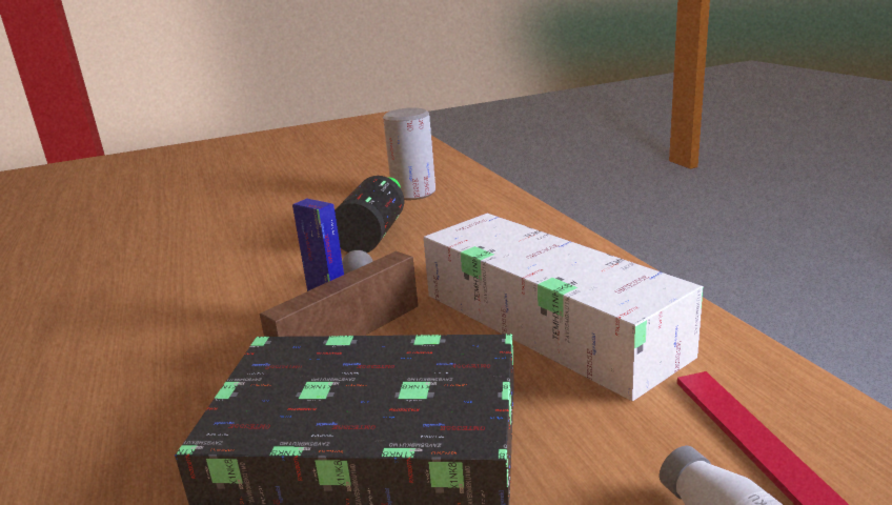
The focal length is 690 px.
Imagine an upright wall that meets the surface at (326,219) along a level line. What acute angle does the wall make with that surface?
Around 0°

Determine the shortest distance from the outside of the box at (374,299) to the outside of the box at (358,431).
Around 0.005 m

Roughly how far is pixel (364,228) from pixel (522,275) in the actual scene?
Around 0.282 m

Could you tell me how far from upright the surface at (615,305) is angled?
Around 90°

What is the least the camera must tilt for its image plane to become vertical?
Around 24°

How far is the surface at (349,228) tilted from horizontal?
Around 90°

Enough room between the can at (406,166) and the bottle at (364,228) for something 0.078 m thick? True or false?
False

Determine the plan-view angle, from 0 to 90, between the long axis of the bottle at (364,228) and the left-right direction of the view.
Around 78°

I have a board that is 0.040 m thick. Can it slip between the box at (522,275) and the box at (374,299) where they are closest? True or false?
False

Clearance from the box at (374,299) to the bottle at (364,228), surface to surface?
Around 0.125 m

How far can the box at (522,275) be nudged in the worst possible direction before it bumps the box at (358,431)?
Around 0.045 m

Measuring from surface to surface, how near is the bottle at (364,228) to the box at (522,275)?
Around 0.127 m

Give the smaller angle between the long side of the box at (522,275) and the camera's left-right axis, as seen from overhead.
Around 51°

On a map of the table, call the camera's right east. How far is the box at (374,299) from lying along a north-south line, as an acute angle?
Around 46°

